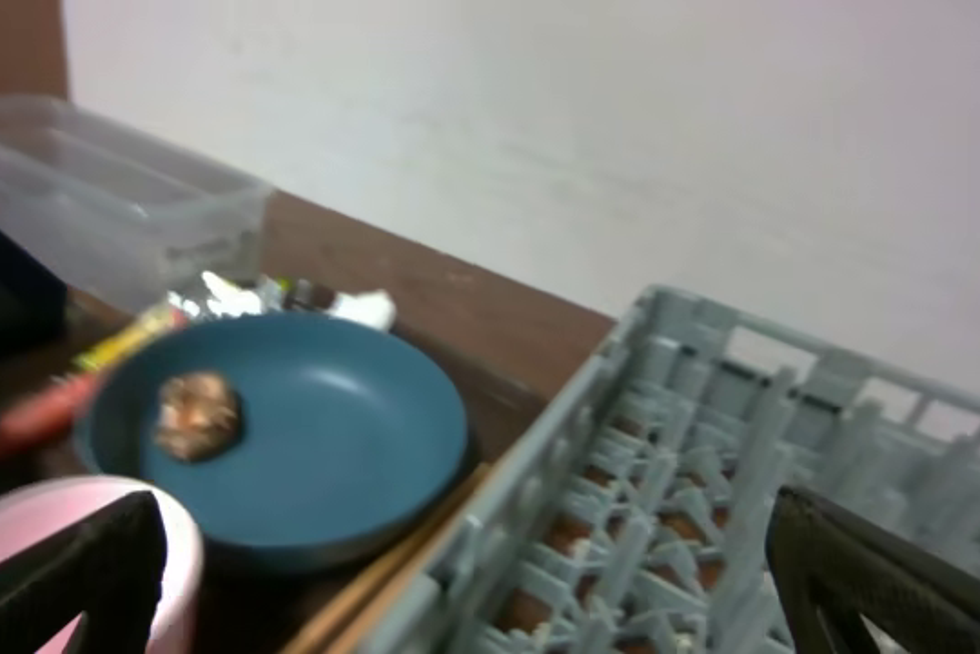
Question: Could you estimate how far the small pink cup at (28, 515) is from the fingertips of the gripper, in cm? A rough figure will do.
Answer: 18 cm

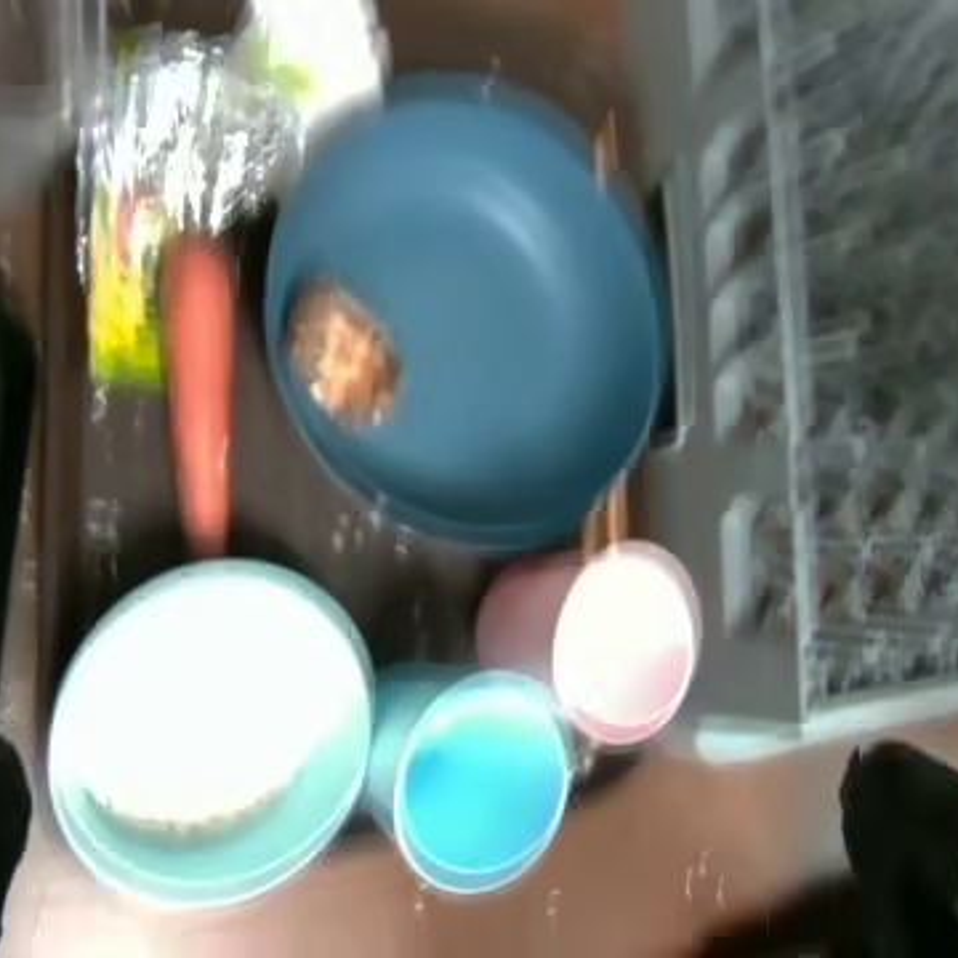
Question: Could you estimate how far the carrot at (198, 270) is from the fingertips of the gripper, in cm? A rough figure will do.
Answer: 29 cm

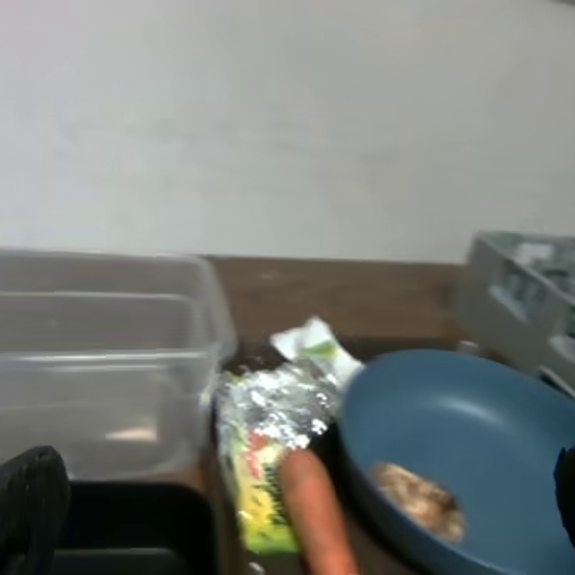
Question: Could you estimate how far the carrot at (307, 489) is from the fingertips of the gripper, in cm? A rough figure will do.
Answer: 22 cm

